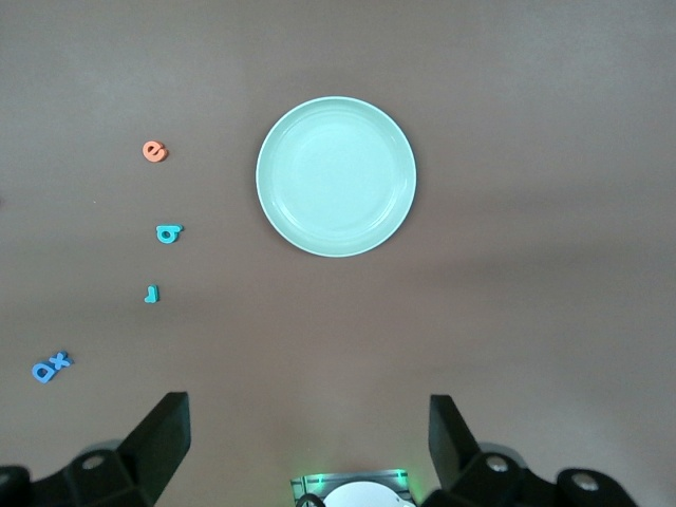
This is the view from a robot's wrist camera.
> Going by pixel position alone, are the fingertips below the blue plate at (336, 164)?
Yes.
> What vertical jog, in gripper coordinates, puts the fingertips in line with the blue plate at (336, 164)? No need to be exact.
You'd move 13 cm up.
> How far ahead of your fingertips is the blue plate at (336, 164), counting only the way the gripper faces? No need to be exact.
Still 38 cm.
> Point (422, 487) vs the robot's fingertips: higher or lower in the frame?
In the frame, point (422, 487) appears lower than the robot's fingertips.
